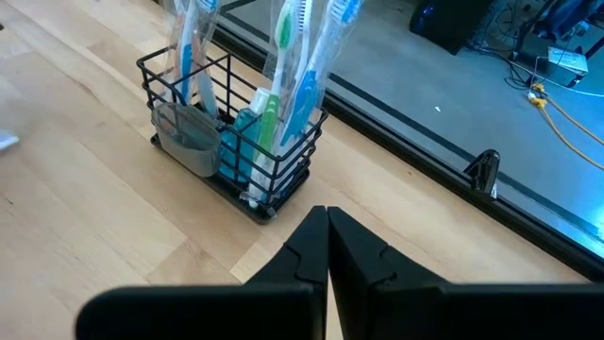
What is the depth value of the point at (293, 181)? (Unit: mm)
298 mm

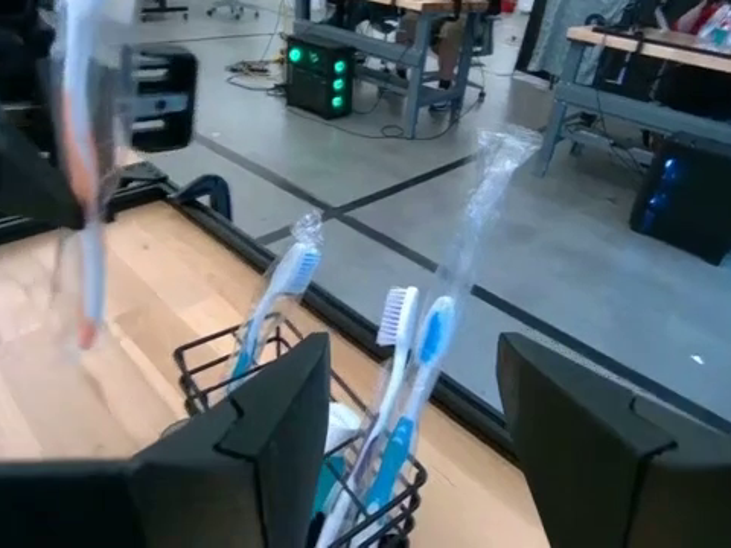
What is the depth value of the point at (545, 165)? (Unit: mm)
3035 mm

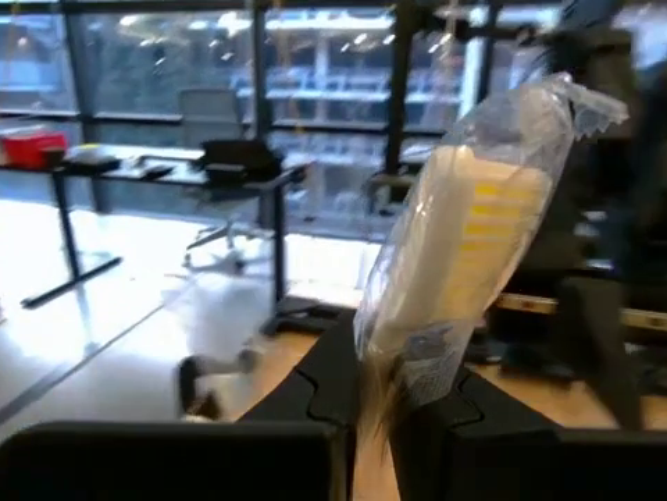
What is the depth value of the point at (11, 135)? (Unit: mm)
2099 mm

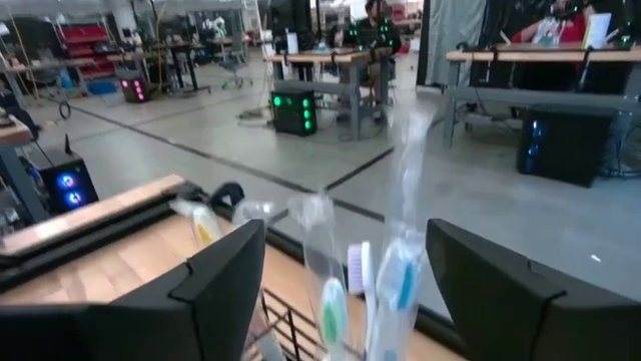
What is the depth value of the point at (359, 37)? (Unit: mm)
3435 mm

